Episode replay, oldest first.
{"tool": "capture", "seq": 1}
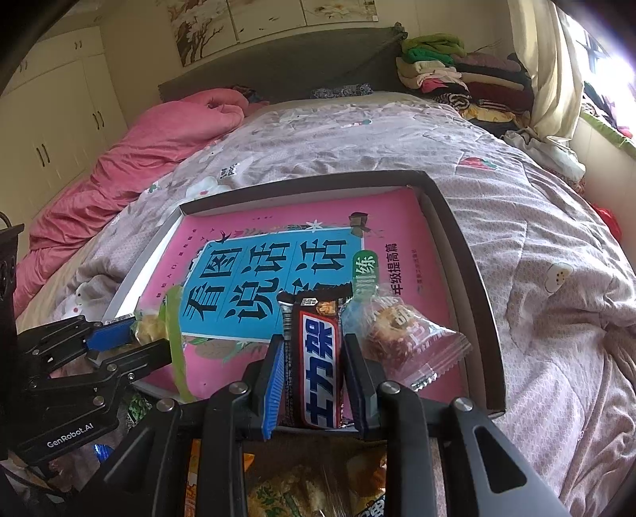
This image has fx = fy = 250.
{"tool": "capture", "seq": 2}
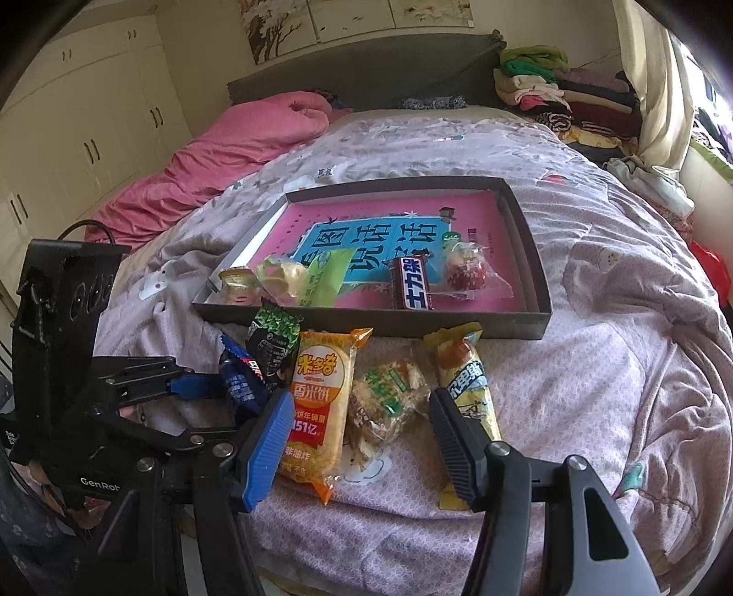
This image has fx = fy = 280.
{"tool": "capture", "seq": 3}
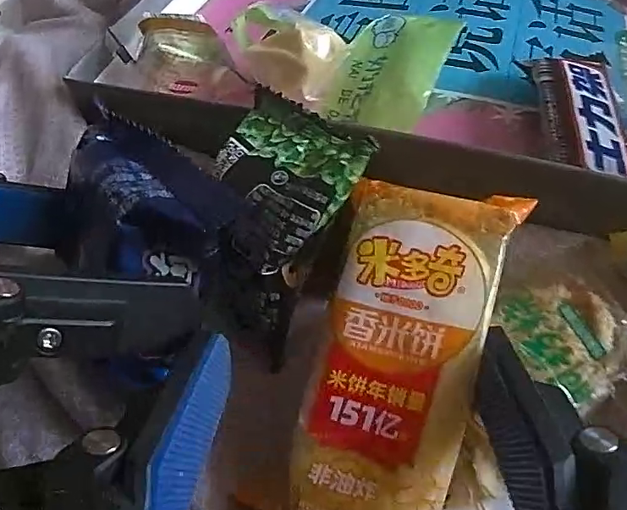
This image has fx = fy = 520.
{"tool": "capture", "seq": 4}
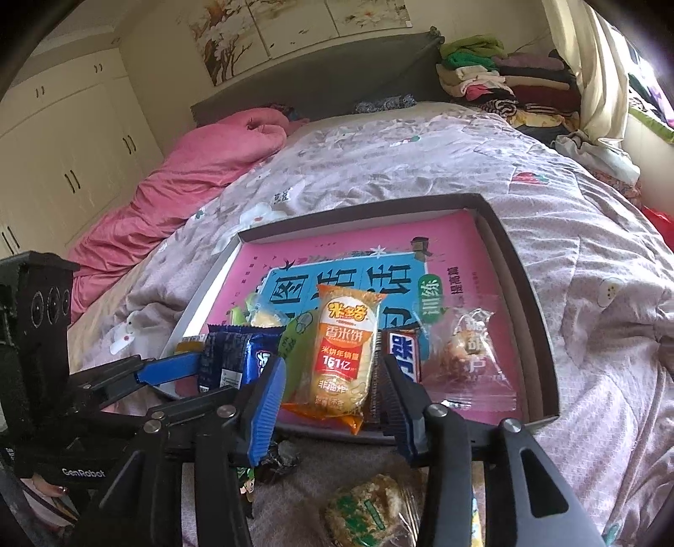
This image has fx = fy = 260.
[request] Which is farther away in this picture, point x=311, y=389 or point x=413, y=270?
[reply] Point x=413, y=270.
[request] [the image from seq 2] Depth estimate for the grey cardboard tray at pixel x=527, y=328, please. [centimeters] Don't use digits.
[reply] Sixteen centimetres.
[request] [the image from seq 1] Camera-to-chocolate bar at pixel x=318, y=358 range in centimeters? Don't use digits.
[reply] Eleven centimetres.
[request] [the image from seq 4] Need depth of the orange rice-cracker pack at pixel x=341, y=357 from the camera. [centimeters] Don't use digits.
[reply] Fifteen centimetres.
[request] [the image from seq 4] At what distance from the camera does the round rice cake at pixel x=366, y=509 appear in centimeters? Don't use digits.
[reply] Ten centimetres.
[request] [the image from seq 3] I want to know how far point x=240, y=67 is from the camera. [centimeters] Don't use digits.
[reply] Twenty-one centimetres.
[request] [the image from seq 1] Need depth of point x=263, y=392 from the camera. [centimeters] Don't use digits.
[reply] Eight centimetres.
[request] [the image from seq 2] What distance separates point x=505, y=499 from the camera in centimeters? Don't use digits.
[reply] Five centimetres.
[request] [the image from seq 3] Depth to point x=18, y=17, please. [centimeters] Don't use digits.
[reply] Thirty-one centimetres.
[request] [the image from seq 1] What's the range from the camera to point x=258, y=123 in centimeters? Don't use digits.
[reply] Seventy-five centimetres.
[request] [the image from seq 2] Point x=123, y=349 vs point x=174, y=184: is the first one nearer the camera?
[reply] Yes.
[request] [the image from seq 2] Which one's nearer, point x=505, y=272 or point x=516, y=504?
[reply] Point x=516, y=504.
